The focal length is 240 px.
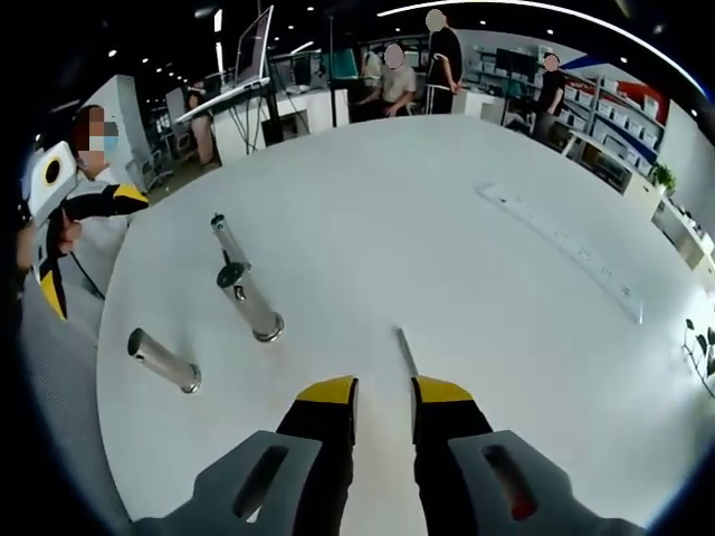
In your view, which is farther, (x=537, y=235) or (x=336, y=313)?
(x=537, y=235)

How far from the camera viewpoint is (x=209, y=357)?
0.481 ft

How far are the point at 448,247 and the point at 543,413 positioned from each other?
0.570ft

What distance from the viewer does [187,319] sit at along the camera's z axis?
16.9cm

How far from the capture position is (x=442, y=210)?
0.267 metres

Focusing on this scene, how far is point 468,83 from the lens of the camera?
343.9 centimetres

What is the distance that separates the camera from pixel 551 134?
2964 millimetres

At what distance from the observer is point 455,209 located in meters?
0.270

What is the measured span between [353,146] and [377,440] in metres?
0.473

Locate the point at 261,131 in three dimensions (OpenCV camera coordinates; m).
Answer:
(-0.900, -1.158, 1.522)

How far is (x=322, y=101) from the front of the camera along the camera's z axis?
158.7 centimetres

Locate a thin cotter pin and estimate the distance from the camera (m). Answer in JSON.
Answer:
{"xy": [404, 352], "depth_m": 0.155}

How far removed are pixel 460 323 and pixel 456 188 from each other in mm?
217

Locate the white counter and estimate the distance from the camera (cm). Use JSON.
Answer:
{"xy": [469, 223], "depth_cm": 25.0}

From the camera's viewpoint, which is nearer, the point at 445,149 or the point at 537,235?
the point at 537,235

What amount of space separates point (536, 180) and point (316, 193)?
40.7cm

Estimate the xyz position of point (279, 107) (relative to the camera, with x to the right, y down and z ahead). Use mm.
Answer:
(-757, -1353, 1477)

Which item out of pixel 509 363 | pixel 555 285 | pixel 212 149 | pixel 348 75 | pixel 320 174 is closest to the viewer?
pixel 509 363

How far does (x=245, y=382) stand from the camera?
0.137 meters
